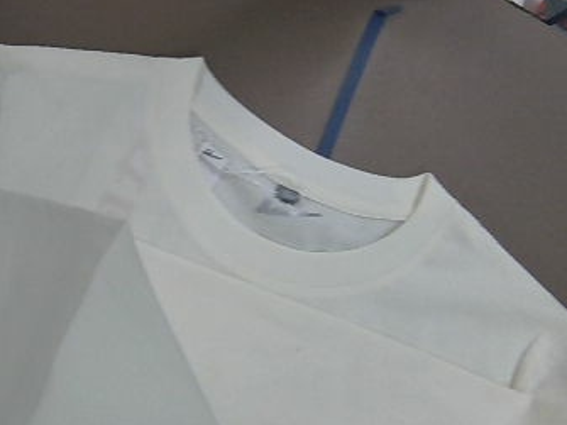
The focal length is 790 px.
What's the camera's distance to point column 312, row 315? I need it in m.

0.461 meters

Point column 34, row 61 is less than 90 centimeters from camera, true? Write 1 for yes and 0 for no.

1

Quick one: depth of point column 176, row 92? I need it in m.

0.449 meters

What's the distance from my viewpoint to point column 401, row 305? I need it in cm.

48.5 centimeters

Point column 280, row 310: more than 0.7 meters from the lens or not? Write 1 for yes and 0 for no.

0

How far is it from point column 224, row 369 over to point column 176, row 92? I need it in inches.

6.2 inches

